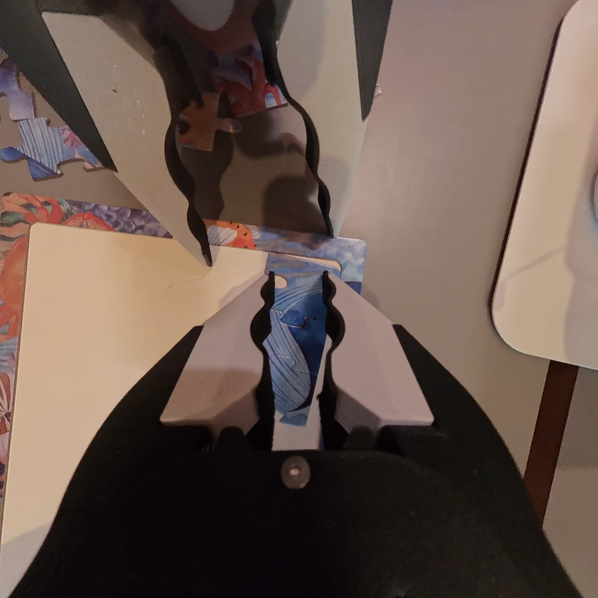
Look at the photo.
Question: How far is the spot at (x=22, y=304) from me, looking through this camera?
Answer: approximately 15.1 cm

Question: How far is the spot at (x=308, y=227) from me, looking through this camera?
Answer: approximately 15.6 cm

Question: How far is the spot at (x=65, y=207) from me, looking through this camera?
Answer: approximately 15.0 cm

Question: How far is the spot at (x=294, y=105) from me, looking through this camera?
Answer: approximately 9.5 cm

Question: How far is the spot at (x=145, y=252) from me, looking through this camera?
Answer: approximately 15.3 cm

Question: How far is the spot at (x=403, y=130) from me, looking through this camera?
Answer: approximately 15.6 cm

